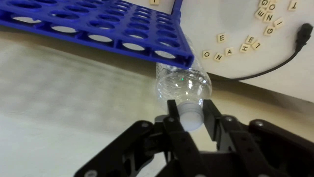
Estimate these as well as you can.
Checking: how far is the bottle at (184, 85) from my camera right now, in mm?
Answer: 185
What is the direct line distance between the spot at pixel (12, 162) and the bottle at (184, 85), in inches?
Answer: 9
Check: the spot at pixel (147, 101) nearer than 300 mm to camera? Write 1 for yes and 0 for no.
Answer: 0
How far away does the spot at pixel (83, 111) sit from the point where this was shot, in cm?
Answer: 32
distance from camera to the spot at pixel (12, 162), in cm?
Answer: 22
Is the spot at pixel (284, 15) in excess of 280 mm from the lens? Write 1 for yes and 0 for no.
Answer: 1
